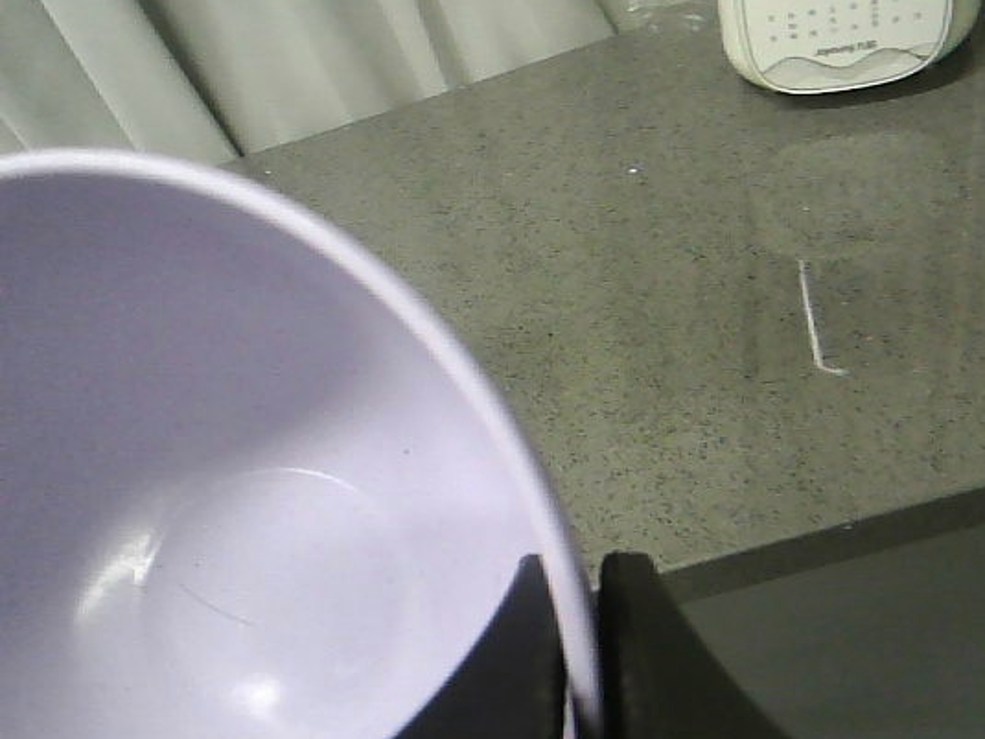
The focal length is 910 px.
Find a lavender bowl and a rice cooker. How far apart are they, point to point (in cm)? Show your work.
Lavender bowl: pixel (221, 551), depth ≈ 16.6 cm
Rice cooker: pixel (847, 26), depth ≈ 69.1 cm
Offset across the image ≈ 40.0 cm
Depth offset = 69.1 - 16.6 = 52.5 cm
Distance = √(offset across the image² + depth offset²) = √(40.0² + 52.5²) = 66.0 cm
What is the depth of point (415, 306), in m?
0.121
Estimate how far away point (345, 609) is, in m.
0.162
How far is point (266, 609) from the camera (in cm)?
16.4
